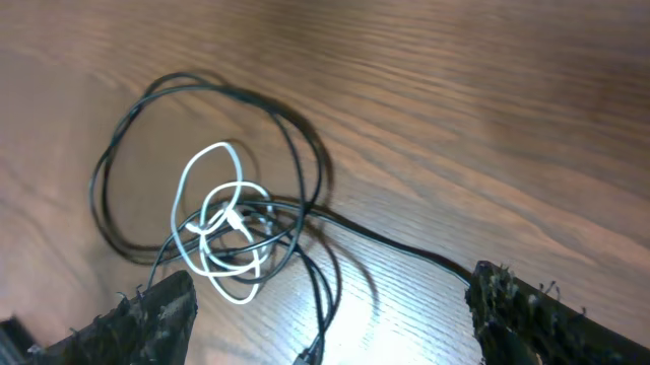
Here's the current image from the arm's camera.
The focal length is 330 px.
How far into the scene is the surface at <528, 313>, counting from the camera, in inches? Round it. Tell me briefly.
=> 3 in from the camera.
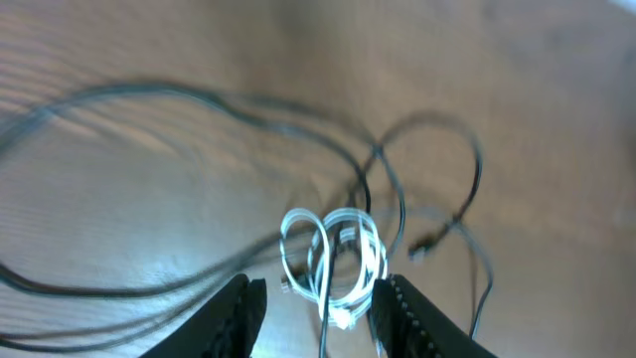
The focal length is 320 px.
How far into the scene is the surface at <310, 274>, counting from the camera, in inches? Round it. Tell me briefly.
=> 13 in from the camera.
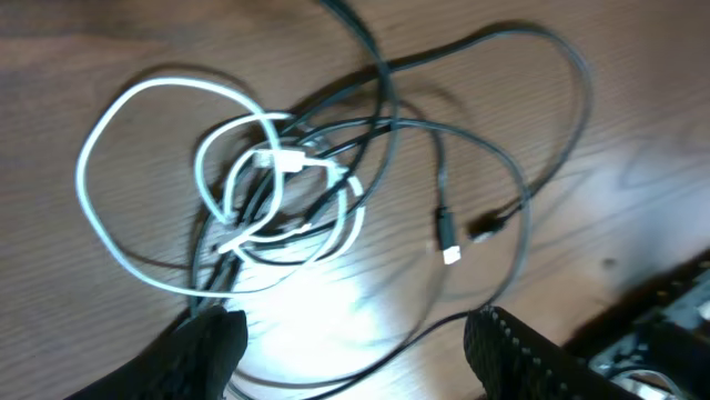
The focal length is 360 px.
How far into the scene is the surface at <2, 102>, counting from the camera, in inches? Round it. Tell me briefly.
=> 6 in from the camera.
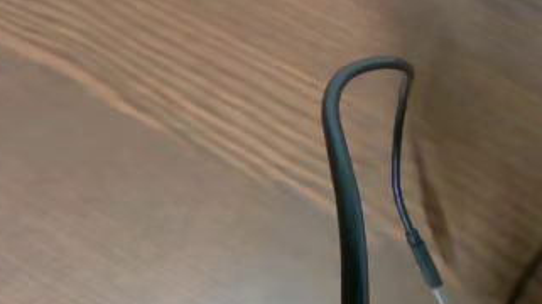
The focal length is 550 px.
How far into the scene is the surface at <497, 250>, counting from the camera, in inches? Round it. Tell me briefly.
=> 13 in from the camera.
